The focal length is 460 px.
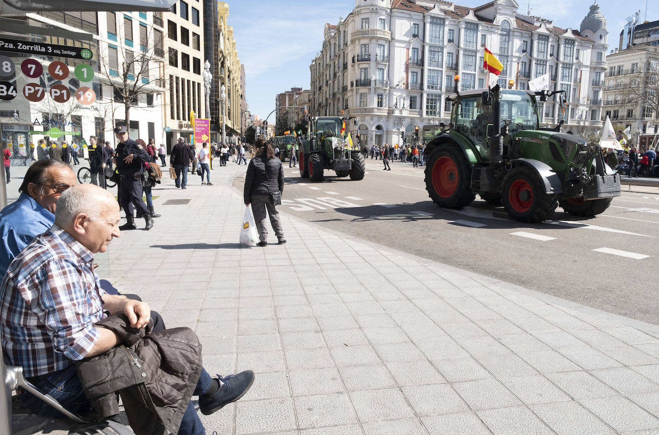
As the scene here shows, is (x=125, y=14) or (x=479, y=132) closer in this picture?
(x=479, y=132)

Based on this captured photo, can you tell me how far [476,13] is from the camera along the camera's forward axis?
231ft

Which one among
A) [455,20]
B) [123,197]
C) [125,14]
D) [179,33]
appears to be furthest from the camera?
[455,20]

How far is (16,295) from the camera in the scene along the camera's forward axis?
1.80 m

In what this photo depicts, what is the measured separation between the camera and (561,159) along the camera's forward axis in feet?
30.4

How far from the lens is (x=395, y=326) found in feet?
13.1

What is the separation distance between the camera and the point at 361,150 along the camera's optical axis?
25.9 m

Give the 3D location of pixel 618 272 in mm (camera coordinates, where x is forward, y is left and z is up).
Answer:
(5945, -3738, -710)

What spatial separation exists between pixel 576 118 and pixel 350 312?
271 feet

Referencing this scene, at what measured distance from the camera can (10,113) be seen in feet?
11.5

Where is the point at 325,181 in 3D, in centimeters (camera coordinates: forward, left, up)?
(2050, 18, 159)

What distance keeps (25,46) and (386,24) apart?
6471 cm

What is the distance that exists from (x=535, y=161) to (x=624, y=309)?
5.30 metres

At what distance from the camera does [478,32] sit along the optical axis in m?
66.9

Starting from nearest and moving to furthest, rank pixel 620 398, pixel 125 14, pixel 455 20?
pixel 620 398 → pixel 125 14 → pixel 455 20

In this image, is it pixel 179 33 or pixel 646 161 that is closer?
pixel 646 161

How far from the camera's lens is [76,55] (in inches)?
163

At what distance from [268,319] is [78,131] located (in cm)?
296

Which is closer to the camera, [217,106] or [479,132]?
[479,132]

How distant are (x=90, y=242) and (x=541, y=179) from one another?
28.3ft

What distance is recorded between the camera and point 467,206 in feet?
39.8

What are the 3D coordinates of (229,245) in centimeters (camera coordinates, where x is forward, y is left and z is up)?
(741, 162, -44)

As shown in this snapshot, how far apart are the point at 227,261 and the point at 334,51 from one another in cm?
7717
